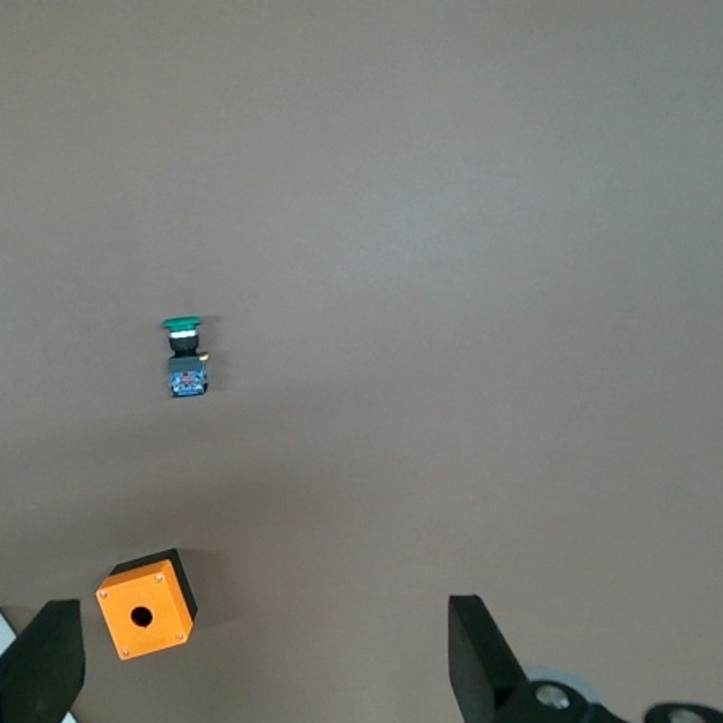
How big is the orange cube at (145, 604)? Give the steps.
Physical span ≈ 8.7 cm
Endpoints: (133, 566), (161, 650)
Apparent span = √((161 − 133)² + (650 − 566)²) = 89 px
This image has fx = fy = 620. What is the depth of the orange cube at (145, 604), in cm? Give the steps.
Depth = focal length × physical span / apparent span = 620 × 8.7 / 89 = 60.6 cm
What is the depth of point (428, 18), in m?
0.598
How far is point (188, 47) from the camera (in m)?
0.604
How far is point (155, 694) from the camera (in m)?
0.695
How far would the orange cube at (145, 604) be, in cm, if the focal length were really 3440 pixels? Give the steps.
Depth = focal length × physical span / apparent span = 3440 × 8.7 / 89 = 336.3 cm
